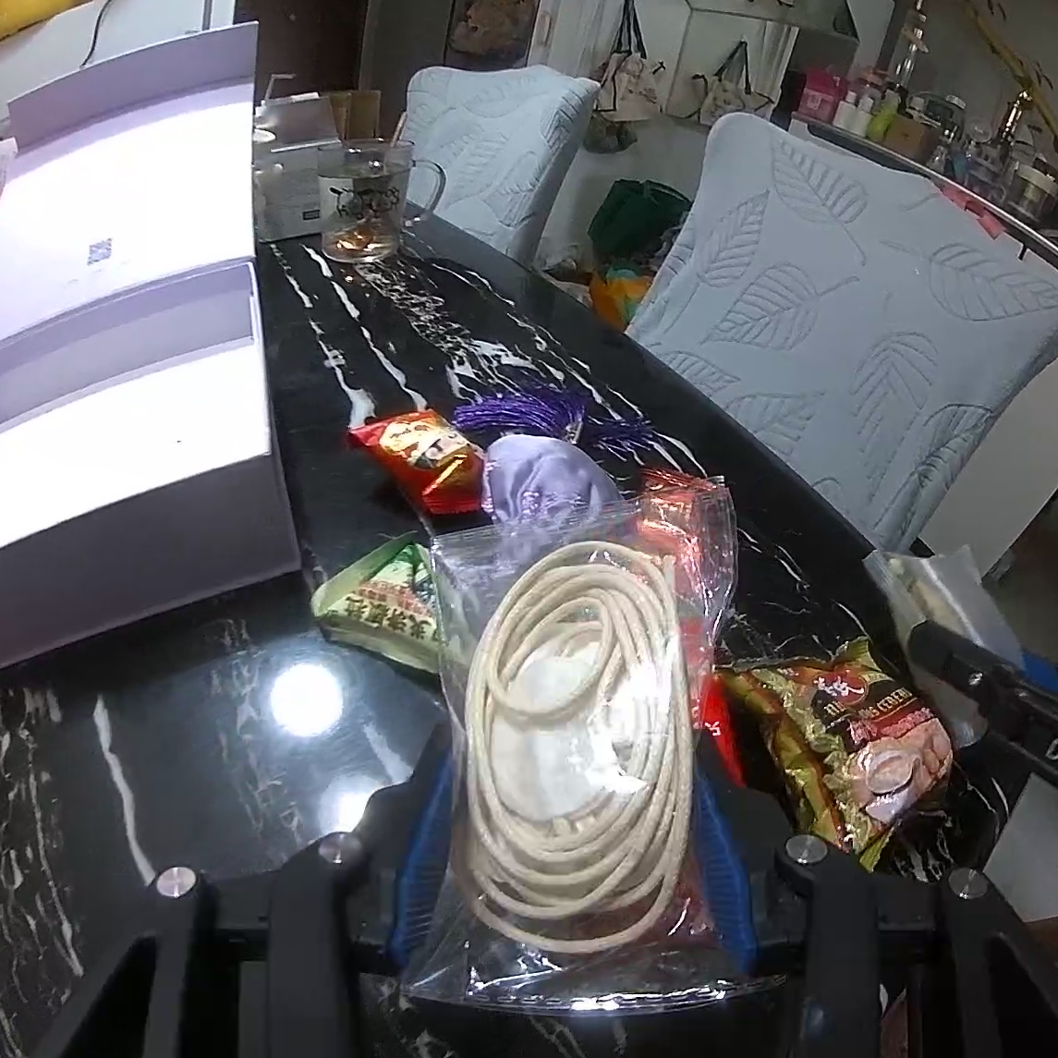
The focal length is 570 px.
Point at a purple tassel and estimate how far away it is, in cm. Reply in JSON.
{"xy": [535, 411], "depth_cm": 27.6}
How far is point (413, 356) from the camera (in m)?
0.320
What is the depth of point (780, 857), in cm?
7.4
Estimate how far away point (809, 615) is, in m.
0.242
